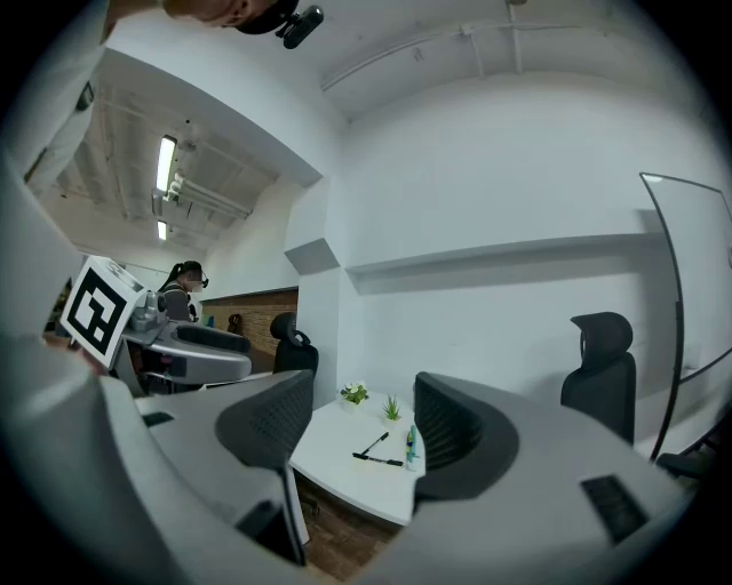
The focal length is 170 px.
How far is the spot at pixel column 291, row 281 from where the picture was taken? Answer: around 1.45m
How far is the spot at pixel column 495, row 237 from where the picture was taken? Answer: around 0.64m
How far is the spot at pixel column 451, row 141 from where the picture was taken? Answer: around 0.82m
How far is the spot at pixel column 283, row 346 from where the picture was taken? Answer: around 1.06m
